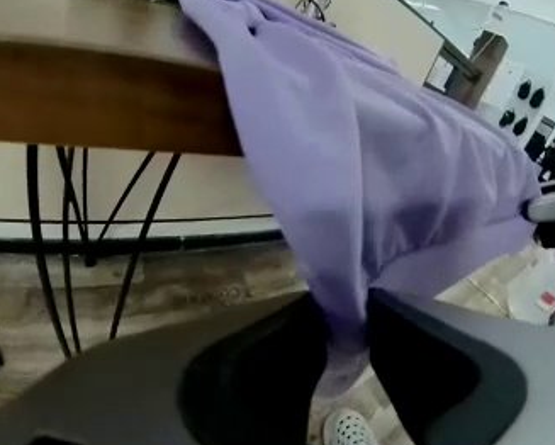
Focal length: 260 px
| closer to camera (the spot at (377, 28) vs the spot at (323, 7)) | The spot at (323, 7). |
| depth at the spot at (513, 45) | 178 cm. |
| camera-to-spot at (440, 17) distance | 252 cm. |
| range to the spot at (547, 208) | 17 cm. |
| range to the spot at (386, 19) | 59 cm. |
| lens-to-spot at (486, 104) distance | 229 cm. |
